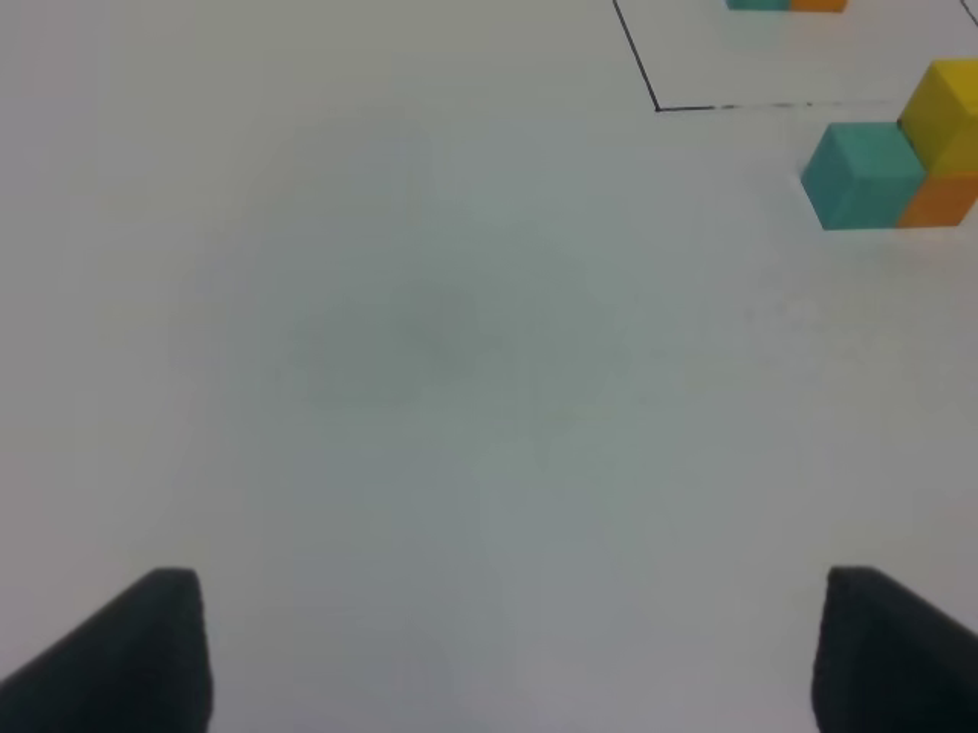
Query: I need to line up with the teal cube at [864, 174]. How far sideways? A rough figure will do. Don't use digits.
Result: eighteen centimetres to the right
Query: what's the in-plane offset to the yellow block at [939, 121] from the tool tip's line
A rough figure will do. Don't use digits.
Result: twenty-two centimetres to the right, one centimetre up
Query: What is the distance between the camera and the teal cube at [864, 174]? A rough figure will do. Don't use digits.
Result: forty-seven centimetres
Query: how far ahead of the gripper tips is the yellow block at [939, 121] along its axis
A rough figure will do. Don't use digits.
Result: thirty-seven centimetres
